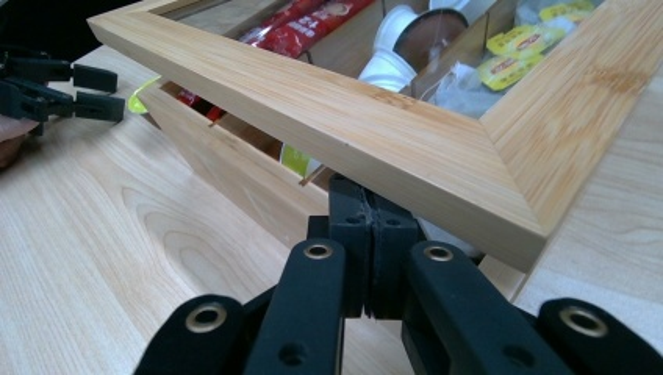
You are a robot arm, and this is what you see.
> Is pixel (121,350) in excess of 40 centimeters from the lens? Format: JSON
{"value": false}
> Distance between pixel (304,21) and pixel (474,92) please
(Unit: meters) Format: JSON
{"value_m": 0.109}
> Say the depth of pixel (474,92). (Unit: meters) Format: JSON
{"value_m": 0.163}
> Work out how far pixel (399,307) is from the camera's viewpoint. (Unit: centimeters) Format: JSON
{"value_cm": 8.2}
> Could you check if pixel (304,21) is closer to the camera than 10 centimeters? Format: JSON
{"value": false}
